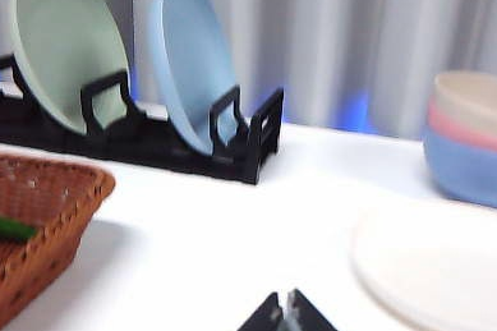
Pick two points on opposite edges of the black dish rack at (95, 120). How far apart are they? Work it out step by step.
True size ≈ 8.8 cm
Edge pixels: (91, 155), (102, 77)
Size in pixels = √((102 − 91)² + (155 − 77)²) = 79 px
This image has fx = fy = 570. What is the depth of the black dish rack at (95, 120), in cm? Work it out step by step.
Distance = focal length × true size / size in pixels = 570 × 8.8 / 79 = 63.5 cm
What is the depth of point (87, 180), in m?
0.45
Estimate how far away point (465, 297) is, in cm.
44.9
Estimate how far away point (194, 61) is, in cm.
65.6
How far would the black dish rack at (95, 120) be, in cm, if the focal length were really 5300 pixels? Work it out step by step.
Distance = focal length × true size / size in pixels = 5300 × 8.8 / 79 = 590.4 cm
